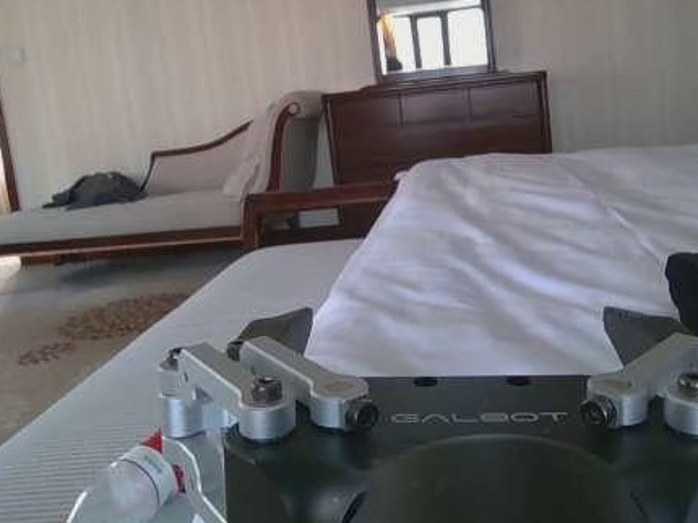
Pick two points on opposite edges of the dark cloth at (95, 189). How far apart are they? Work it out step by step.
Physical size ≈ 44.7 cm
Opposite edges: (56, 194), (135, 184)
Size in pixels = √((135 − 56)² + (194 − 184)²) = 80 px
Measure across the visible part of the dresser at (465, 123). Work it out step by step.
Physical size ≈ 115.2 cm
Opposite edges: (328, 137), (548, 115)
Size in pixels = √((548 − 328)² + (137 − 115)²) = 221 px
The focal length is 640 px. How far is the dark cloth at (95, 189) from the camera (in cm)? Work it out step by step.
Depth = focal length × physical size / size in pixels = 640 × 44.7 / 80 = 357.6 cm
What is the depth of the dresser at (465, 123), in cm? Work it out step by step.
Depth = focal length × physical size / size in pixels = 640 × 115.2 / 221 = 333.6 cm
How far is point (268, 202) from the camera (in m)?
1.89
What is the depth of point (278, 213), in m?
1.89
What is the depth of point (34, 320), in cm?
285.5
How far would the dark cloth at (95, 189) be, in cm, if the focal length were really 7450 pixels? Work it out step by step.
Depth = focal length × physical size / size in pixels = 7450 × 44.7 / 80 = 4162.7 cm
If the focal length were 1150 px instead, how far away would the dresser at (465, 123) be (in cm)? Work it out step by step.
Depth = focal length × physical size / size in pixels = 1150 × 115.2 / 221 = 599.5 cm
